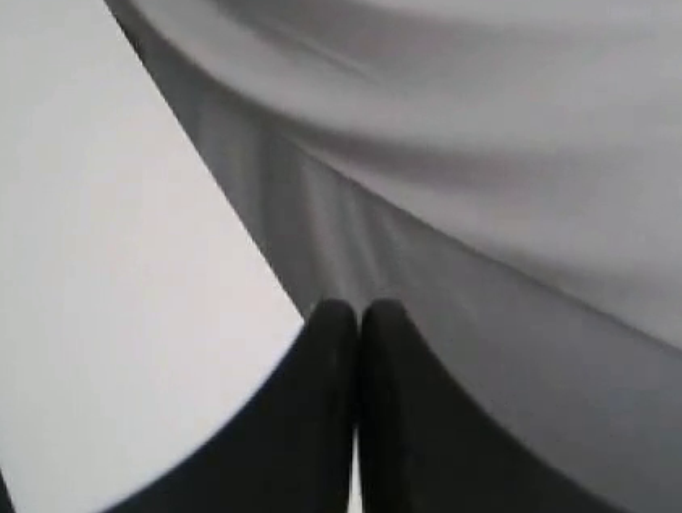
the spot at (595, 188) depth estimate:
1.12 m
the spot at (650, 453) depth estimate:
1.16 m
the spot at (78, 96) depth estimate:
0.90 m
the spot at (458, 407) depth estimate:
0.09 m
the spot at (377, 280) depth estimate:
1.43 m
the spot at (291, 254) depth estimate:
1.56 m
